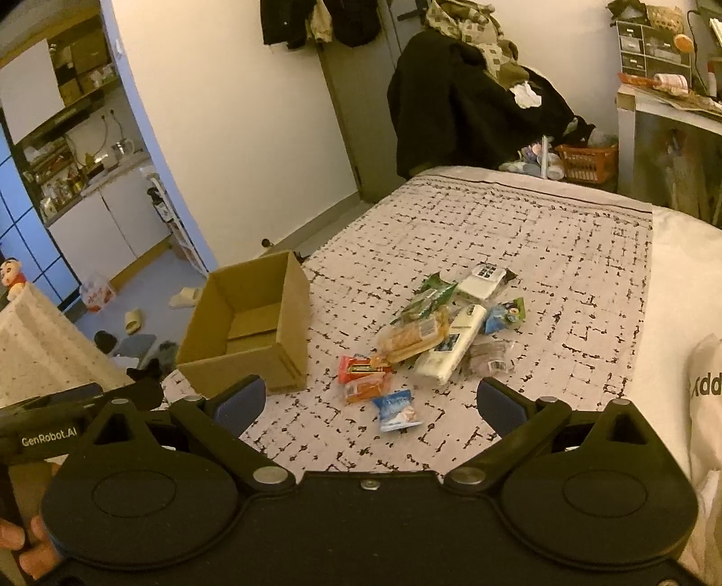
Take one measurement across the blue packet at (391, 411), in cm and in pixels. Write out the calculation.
Physical size ≈ 3.6 cm
Endpoints: (379, 415), (413, 406)
Size in the image = sqrt((413 - 379)^2 + (415 - 406)^2) = 35 px
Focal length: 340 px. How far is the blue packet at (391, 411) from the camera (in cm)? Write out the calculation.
Depth = focal length * physical size / size in the image = 340 * 3.6 / 35 = 35.0 cm
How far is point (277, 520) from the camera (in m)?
0.044
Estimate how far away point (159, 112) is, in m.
0.994
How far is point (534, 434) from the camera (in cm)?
6.8
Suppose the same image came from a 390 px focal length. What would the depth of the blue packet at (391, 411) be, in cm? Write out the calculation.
Depth = focal length * physical size / size in the image = 390 * 3.6 / 35 = 40.1 cm
